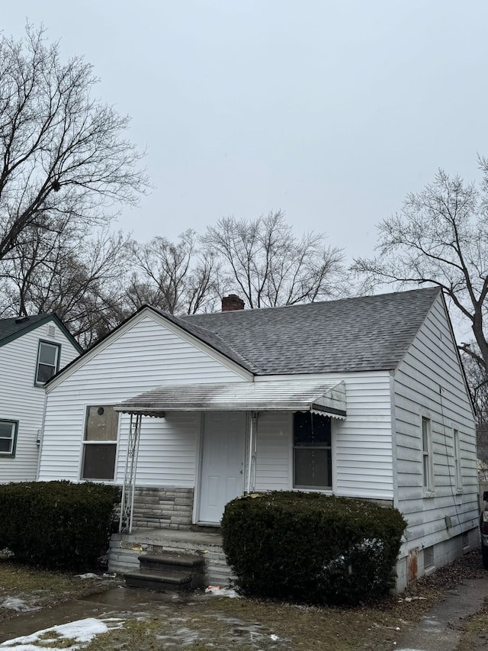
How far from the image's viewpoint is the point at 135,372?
37.0 feet

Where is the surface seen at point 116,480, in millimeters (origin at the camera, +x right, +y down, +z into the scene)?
(-2479, 3004, 10820)

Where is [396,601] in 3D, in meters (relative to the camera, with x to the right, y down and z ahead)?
(2.03, 3.69, 7.46)

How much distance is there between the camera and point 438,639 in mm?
5965

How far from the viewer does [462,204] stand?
2591 centimetres

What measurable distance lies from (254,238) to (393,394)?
2639 centimetres

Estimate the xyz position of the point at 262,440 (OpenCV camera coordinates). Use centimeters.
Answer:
(32, 200, 968)

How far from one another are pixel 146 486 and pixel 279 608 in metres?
4.33

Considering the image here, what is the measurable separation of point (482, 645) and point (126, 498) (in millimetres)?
6216

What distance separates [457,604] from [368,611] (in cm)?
168

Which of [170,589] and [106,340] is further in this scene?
[106,340]

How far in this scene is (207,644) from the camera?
17.3 ft

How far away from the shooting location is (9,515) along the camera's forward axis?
29.7 ft

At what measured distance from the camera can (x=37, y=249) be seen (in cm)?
2439

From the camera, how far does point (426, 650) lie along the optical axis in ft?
18.1

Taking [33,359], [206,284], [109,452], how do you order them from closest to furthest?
[109,452] → [33,359] → [206,284]

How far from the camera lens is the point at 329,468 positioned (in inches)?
359

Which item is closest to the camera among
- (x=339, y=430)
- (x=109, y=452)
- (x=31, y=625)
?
(x=31, y=625)

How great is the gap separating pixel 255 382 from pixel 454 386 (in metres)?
5.94

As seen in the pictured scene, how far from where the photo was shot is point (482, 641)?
5938 mm

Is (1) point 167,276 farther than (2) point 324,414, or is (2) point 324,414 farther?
(1) point 167,276

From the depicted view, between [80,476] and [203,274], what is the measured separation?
2451cm

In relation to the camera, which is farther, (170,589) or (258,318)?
(258,318)
